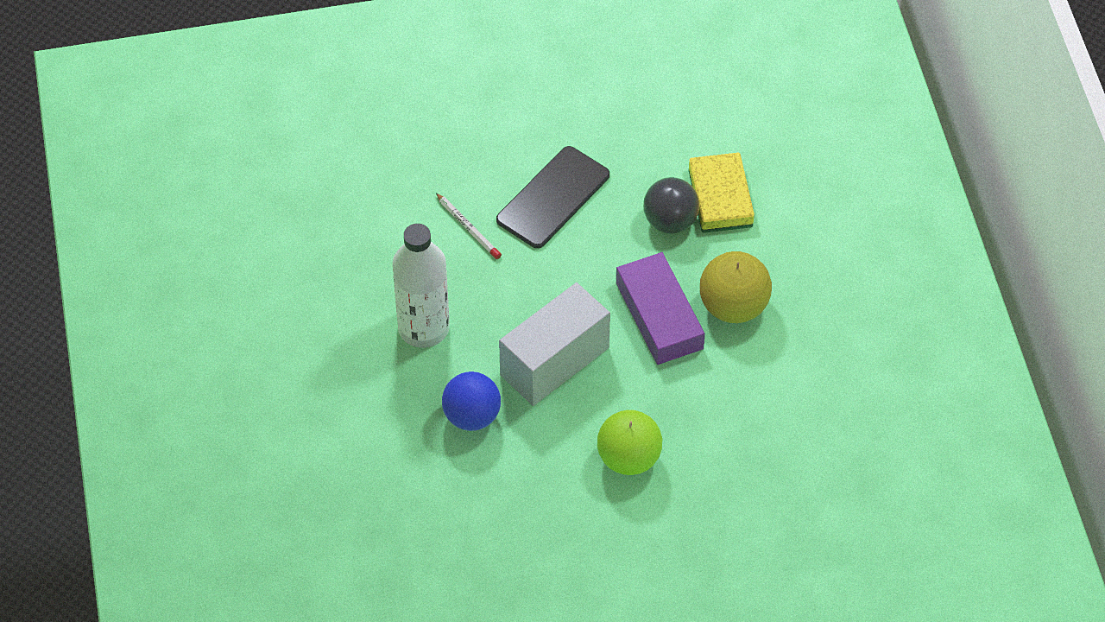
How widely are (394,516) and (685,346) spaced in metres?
0.392

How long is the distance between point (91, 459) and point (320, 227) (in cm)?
40.1

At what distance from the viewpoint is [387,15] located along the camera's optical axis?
130.24 inches

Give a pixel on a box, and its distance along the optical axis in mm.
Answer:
(554,344), 2943 mm

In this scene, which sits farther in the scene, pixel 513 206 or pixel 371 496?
pixel 513 206

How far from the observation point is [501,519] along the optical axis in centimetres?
290.4

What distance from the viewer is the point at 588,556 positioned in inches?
113.29

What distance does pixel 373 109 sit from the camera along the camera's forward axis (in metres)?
3.225

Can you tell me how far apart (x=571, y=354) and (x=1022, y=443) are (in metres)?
0.519

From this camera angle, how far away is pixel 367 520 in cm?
290.3

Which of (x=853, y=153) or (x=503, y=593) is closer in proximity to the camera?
(x=503, y=593)

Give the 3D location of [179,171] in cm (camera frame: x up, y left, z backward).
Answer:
(16.9, 45.2, -317.2)

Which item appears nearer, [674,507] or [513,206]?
[674,507]

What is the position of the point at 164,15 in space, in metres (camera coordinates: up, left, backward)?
(0.504, 0.661, -4.461)

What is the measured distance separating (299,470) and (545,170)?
1.629 ft

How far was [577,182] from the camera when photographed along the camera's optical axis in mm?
3152

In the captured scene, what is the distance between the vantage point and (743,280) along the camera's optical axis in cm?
299.2

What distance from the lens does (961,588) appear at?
9.370 ft
